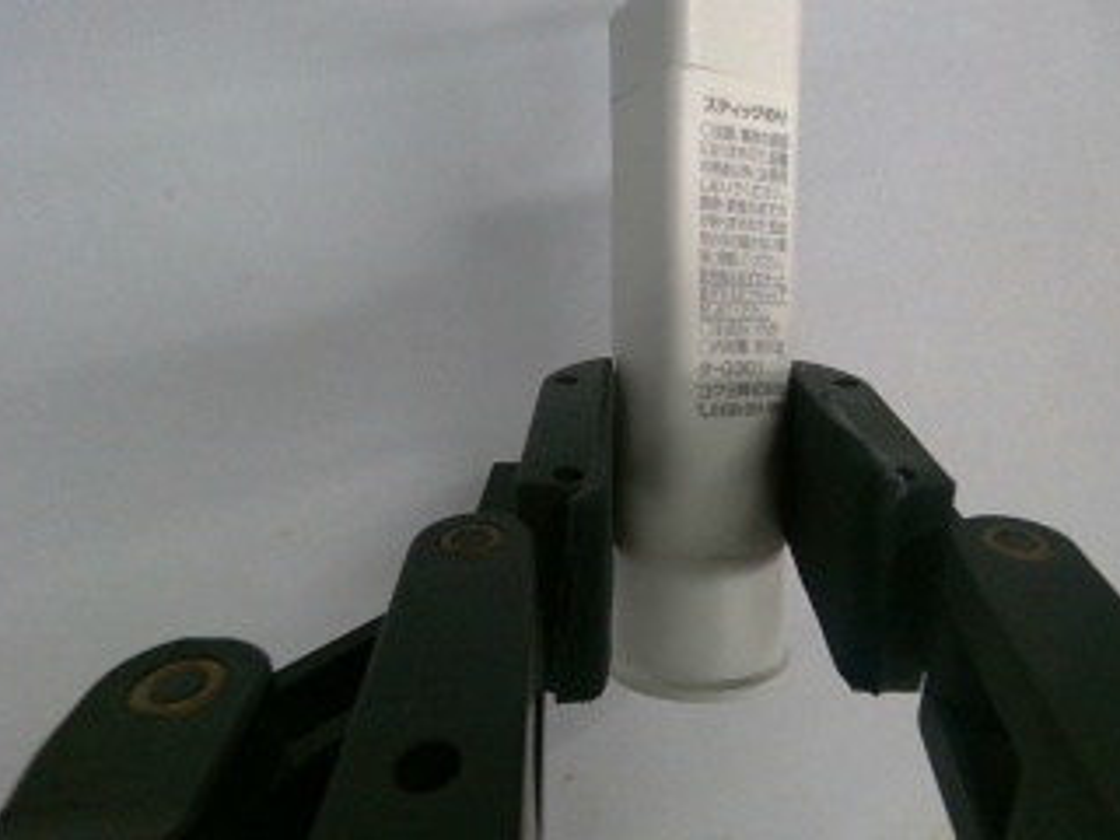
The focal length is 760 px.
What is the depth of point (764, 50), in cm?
9.5
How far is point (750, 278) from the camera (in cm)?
9.5
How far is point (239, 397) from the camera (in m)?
0.118
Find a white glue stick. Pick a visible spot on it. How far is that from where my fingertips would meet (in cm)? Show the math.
Where the fingertips would meet: pixel (715, 433), depth ~ 11.2 cm
White glue stick: pixel (705, 330), depth ~ 9.3 cm
Ahead = object depth - fingertip depth = 9.3 - 11.2 = -1.9 cm
Right of the fingertips ~ -0.3 cm
Down from the fingertips ~ -1.3 cm
Distance = sqrt(ahead**2 + right**2 + down**2) = sqrt((-1.9)**2 + (-0.3)**2 + (-1.3)**2) = 2.3 cm
